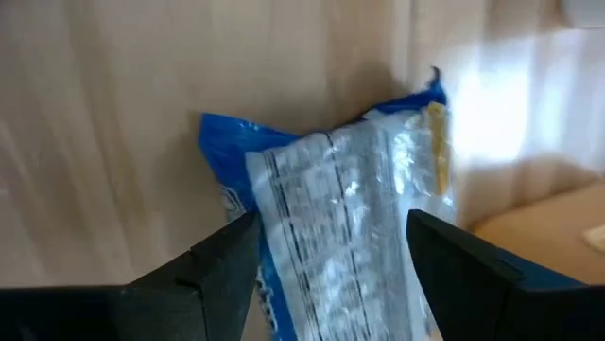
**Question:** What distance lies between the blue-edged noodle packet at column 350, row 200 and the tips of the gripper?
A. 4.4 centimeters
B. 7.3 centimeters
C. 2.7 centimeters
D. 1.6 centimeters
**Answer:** D

